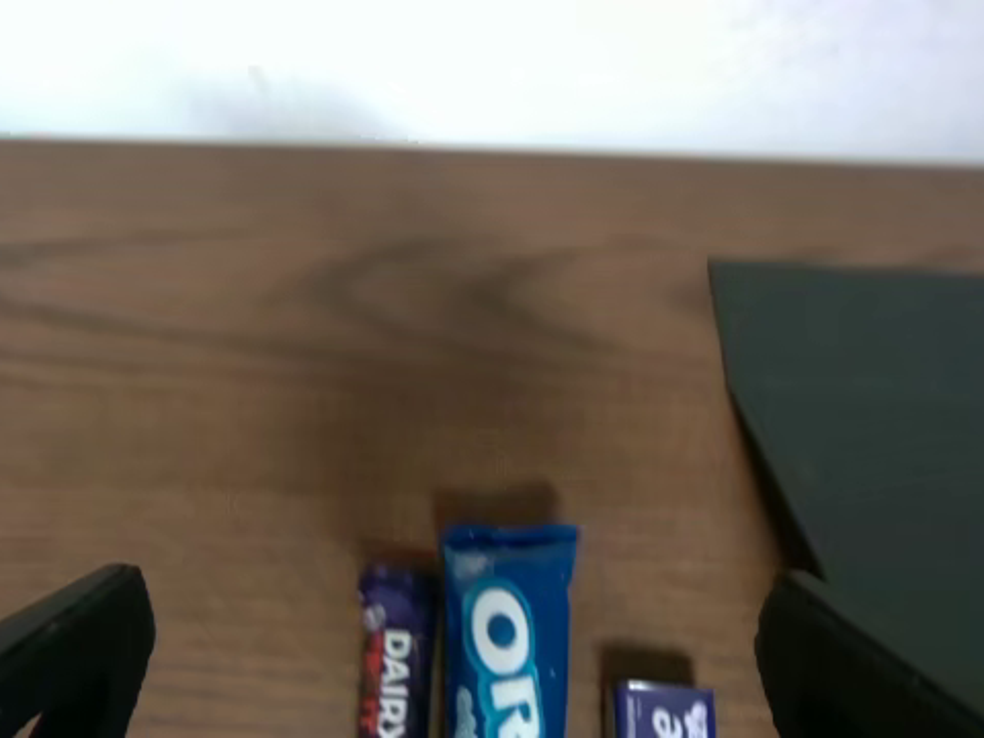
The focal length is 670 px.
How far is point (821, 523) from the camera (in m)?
0.301
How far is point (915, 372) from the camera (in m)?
0.344
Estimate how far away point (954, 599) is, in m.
0.293
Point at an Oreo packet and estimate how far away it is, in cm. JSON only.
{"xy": [507, 562], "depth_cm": 25.6}
